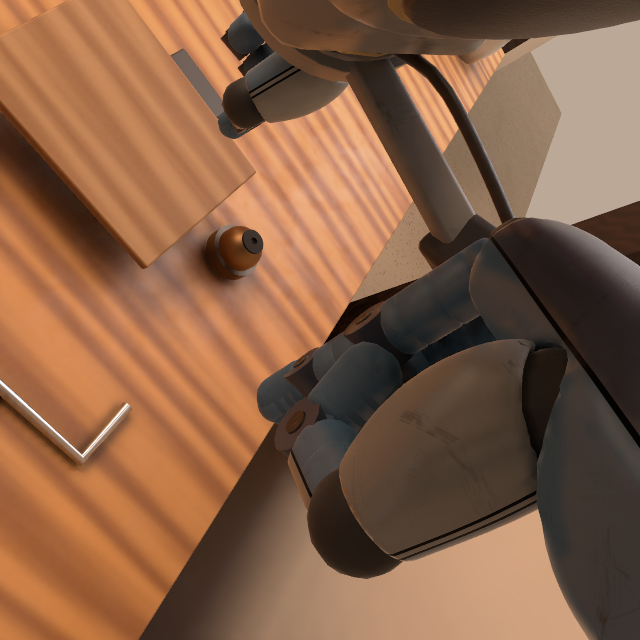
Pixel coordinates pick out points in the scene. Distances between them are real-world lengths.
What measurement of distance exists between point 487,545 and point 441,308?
0.366 meters

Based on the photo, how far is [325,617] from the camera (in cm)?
47.3

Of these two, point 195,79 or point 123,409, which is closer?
point 123,409

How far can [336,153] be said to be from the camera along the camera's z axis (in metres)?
0.622

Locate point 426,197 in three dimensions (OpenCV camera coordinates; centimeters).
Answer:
(2.8, -3.3, 15.1)

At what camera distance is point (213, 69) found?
51.9 cm

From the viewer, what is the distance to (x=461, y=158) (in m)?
2.990

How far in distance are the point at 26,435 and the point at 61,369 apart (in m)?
0.045

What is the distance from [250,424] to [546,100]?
178.67 inches

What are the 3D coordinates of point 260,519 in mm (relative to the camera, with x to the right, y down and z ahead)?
(-67, 226, 643)

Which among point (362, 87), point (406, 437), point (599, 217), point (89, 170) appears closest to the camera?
point (406, 437)

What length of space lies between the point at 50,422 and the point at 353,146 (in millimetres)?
448

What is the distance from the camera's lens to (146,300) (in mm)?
413

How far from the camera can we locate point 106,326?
1.268 feet

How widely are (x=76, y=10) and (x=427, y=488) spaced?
0.405m

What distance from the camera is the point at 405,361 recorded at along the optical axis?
5.23 inches

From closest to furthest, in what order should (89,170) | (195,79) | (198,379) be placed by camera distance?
(89,170) → (198,379) → (195,79)

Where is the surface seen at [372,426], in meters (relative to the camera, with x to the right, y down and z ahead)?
(0.008, 0.017, 0.090)

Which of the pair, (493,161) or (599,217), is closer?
(599,217)

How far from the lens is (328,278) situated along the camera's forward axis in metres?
0.562

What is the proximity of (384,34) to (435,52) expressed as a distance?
0.075ft

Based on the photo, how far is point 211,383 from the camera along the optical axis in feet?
1.429

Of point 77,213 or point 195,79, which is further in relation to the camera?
point 195,79
